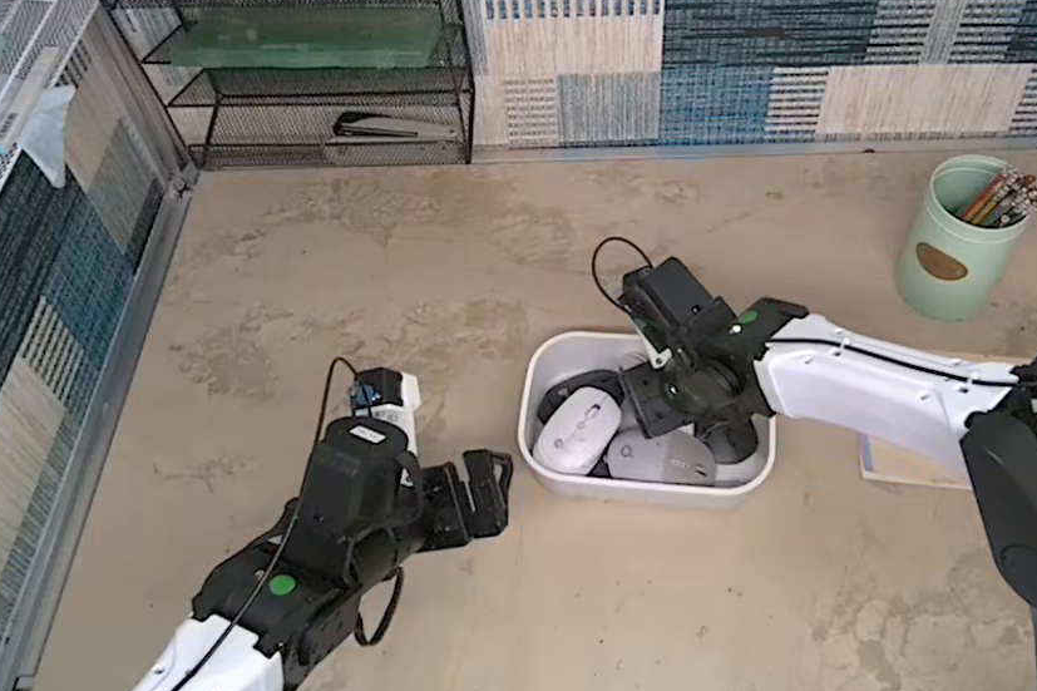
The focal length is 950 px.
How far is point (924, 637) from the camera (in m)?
0.854
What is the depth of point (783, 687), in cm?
83.0
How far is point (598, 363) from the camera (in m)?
0.993
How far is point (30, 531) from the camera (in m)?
0.949
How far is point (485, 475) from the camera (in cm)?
74.6
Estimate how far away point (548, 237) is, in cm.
114.3
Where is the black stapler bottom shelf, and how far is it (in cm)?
(384, 126), 110.5 cm
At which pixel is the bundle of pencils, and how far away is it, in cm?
(1010, 197), 93.9 cm
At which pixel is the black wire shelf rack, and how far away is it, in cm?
(247, 88), 117.1 cm
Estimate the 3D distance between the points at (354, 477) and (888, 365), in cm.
34.7
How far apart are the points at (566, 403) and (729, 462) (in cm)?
17.4
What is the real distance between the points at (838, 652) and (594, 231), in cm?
53.5
